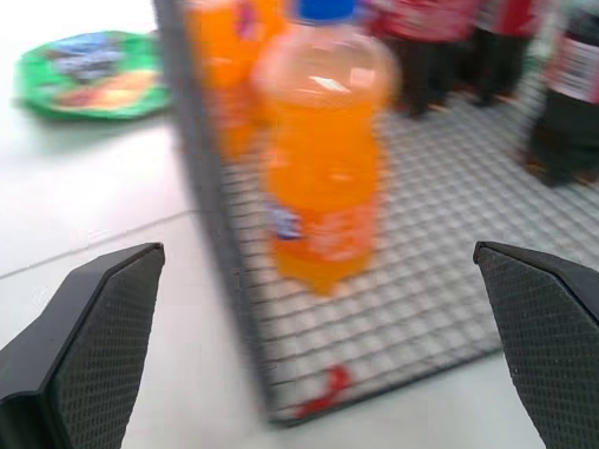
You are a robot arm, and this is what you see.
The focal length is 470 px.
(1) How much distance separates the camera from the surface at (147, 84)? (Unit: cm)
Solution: 42 centimetres.
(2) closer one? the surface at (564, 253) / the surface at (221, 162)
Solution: The surface at (221, 162).
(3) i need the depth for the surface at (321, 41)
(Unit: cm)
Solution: 18 centimetres.
